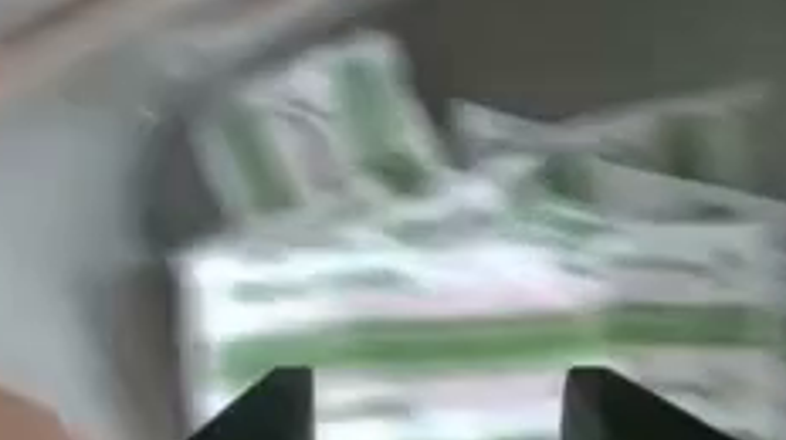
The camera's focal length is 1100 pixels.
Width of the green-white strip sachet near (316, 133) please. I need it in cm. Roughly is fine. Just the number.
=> 2
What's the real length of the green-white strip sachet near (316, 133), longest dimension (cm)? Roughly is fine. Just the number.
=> 4
